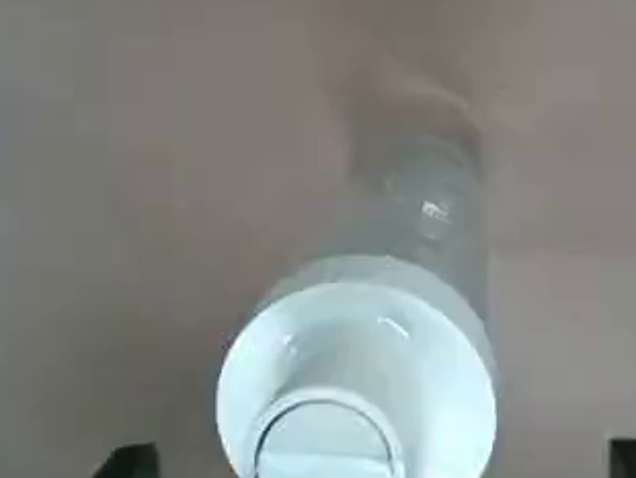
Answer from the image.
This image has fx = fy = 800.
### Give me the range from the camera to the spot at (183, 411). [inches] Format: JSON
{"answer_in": 17.0}

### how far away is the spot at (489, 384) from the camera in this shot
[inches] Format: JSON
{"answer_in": 6.5}

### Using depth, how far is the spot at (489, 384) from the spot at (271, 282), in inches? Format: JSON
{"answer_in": 9.7}

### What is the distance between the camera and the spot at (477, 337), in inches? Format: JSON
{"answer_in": 6.7}

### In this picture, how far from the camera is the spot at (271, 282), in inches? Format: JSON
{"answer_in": 15.9}

